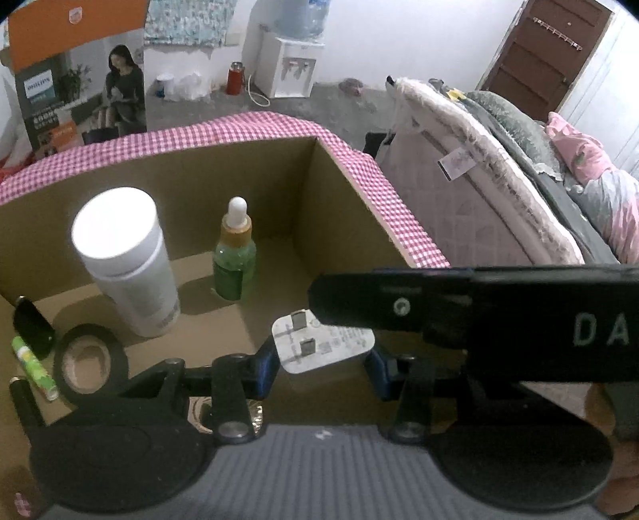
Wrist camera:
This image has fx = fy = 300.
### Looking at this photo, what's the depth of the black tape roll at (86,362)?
The camera is 17.1 cm from the black tape roll at (86,362).

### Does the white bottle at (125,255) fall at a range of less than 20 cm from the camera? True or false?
True

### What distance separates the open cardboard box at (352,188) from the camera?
The depth is 19.2 cm.

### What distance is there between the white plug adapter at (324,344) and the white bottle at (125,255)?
Roughly 10.8 cm in a straight line.

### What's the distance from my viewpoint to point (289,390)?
That's 21.3 cm.

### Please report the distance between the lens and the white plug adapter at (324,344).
The camera is 12.5 cm from the white plug adapter at (324,344).

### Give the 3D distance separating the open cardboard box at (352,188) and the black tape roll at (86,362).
Just about 24.1 cm.

